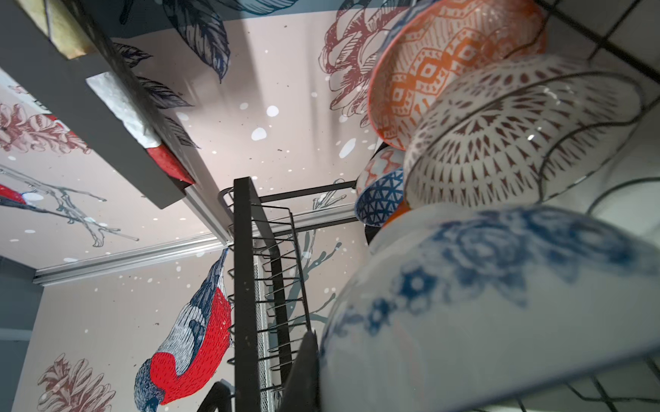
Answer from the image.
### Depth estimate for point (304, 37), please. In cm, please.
37.1 cm

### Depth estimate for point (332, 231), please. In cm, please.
81.8 cm

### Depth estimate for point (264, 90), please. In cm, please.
42.9 cm

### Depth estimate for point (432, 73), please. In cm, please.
22.2 cm

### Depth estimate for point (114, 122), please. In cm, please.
23.4 cm

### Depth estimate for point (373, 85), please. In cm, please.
18.0 cm

